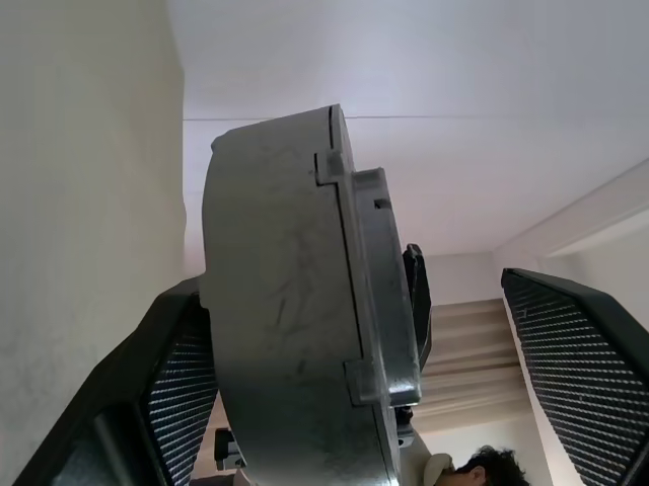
The spot at pixel (244, 203) is how far from the camera? Use a full sentence. In this image, the depth of the spot at pixel (244, 203) is roughly 7.6 centimeters.
distance camera the spot at pixel (358, 260)
Use a full sentence. The camera sees the spot at pixel (358, 260) at a depth of 7.2 centimeters.
Tell me how far into the scene the spot at pixel (600, 442) sits, measured from the camera. Use a full sentence. The picture puts the spot at pixel (600, 442) at a depth of 7.0 centimeters.
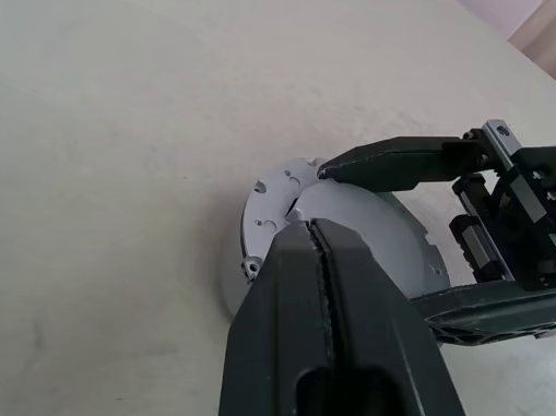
The spot at pixel (553, 218) is how far from the camera? Use a full sentence. In this image, the depth of the spot at pixel (553, 218) is roughly 14.2 centimeters.
distance camera the spot at pixel (71, 163)
Use a full sentence. The camera sees the spot at pixel (71, 163) at a depth of 16.7 centimeters.
Tell me how far into the scene the spot at pixel (18, 409) sits, measured from the camera. Use a full sentence. The picture puts the spot at pixel (18, 409) at a depth of 11.5 centimeters.
